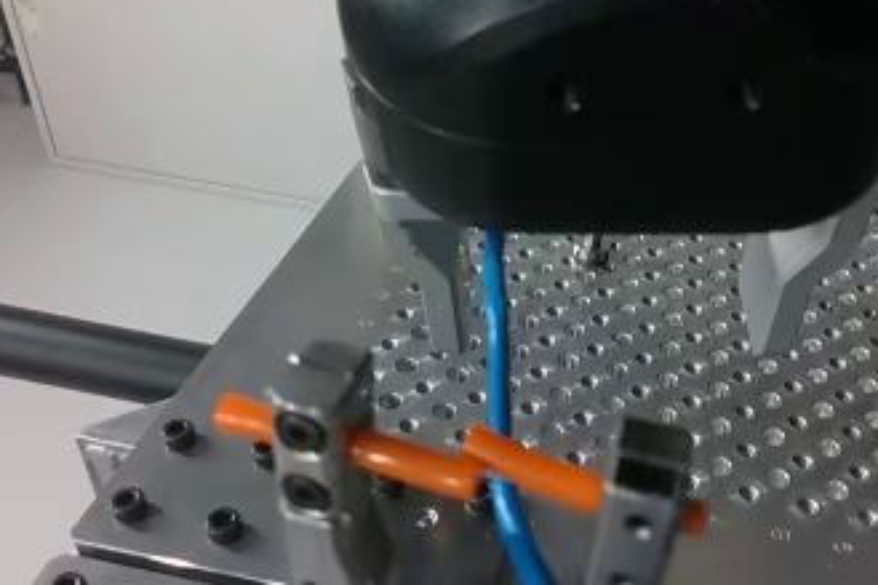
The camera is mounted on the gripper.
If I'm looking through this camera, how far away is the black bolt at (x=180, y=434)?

Approximately 0.268 m.

